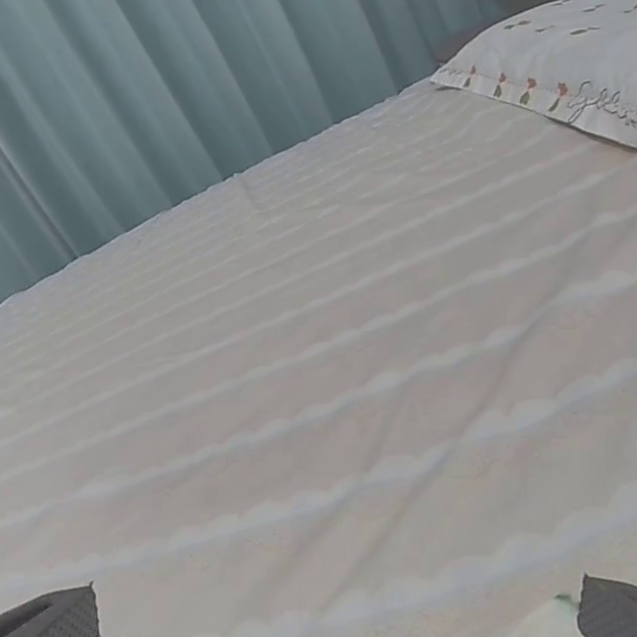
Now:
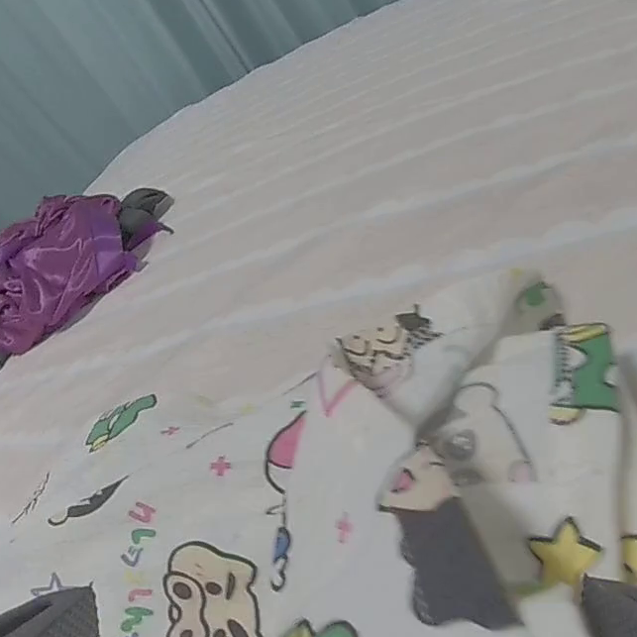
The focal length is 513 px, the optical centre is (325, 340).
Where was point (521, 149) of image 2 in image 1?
[189, 436]
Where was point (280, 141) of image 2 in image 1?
[58, 376]
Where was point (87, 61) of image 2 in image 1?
out of view
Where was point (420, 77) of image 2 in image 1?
[165, 320]
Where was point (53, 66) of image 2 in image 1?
out of view
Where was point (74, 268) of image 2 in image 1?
out of view
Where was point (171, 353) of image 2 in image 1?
out of view
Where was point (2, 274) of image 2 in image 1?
out of view
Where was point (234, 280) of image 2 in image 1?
out of view
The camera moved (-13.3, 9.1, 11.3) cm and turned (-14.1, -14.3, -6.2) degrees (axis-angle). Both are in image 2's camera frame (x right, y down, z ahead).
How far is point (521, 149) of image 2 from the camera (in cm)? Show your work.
Same point in image 1: (189, 436)
Lens distortion: too large to triangulate
Estimated depth ≈ 30.6 cm
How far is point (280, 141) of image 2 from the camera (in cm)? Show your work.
Same point in image 1: (58, 376)
Lens distortion: too large to triangulate
Estimated depth ≈ 60.1 cm
